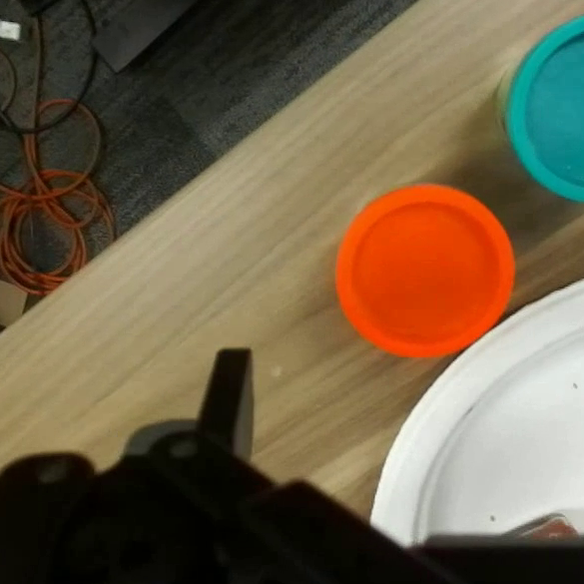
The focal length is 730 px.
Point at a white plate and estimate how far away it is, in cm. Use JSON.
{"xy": [520, 447], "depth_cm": 28.1}
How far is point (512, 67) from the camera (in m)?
0.245
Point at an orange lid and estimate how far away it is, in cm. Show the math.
Location: (426, 253)
Edge pixels: (336, 271), (513, 271)
Apparent size = 513 - 336 = 177 px
Physical size ≈ 5.1 cm
Distance = focal length · physical size / apparent size = 730 · 5.1 / 177 = 21.0 cm
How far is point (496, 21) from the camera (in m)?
0.244
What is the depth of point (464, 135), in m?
0.254
